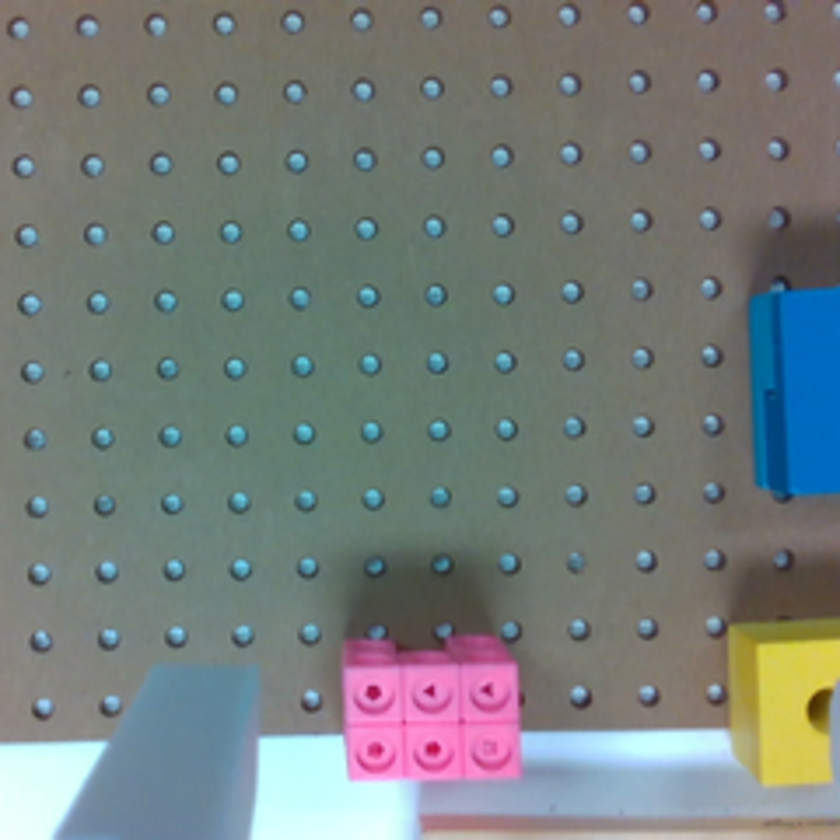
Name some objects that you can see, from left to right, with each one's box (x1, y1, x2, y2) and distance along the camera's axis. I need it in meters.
- pink toy block: [343, 640, 402, 728], 0.366 m
- pink toy block: [346, 724, 406, 780], 0.371 m
- pink toy block: [399, 651, 462, 724], 0.366 m
- pink toy block: [402, 721, 462, 780], 0.371 m
- pink toy block: [444, 637, 522, 724], 0.365 m
- pink toy block: [462, 724, 522, 780], 0.368 m

